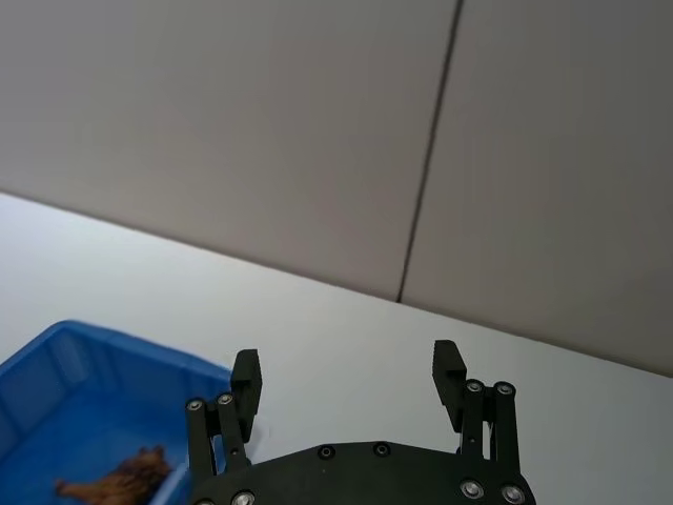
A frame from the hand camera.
Compared with pixel x=77, y=25, is pixel x=638, y=296 farther from the camera? Write 1 for yes and 0 for no.
Answer:
0
Compared with pixel x=301, y=428, is pixel x=207, y=266 farther from the camera? Write 1 for yes and 0 for no.
Answer:
1
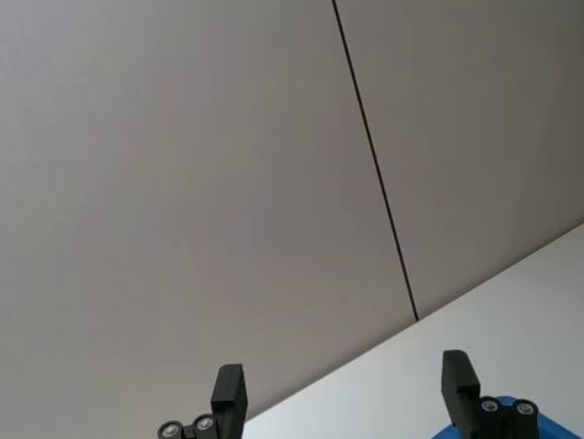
Compared with pixel x=546, y=413, is pixel x=448, y=62 farther from the camera? Write 1 for yes and 0 for no.
Answer:
1
Compared with pixel x=296, y=273, is pixel x=514, y=114 farther from the camera? Write 1 for yes and 0 for no.
Answer:
1
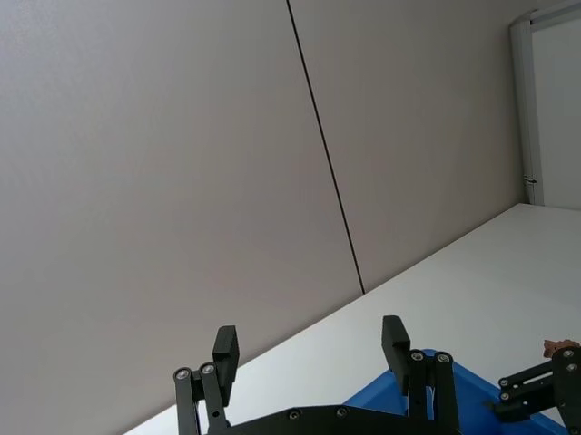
Compared with pixel x=332, y=263, is pixel x=19, y=236 farther from the camera? Write 1 for yes and 0 for no.
Answer:
0
Compared with pixel x=307, y=398, is pixel x=290, y=140 farther from the camera? Write 1 for yes and 0 for no.
Answer:
1
